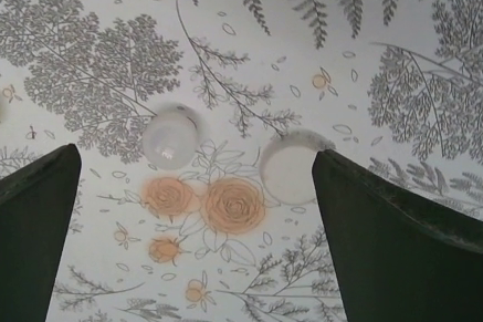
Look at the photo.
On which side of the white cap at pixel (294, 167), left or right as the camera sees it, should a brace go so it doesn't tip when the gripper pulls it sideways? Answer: Left
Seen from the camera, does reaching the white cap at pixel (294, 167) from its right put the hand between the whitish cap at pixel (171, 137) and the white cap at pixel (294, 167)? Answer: No
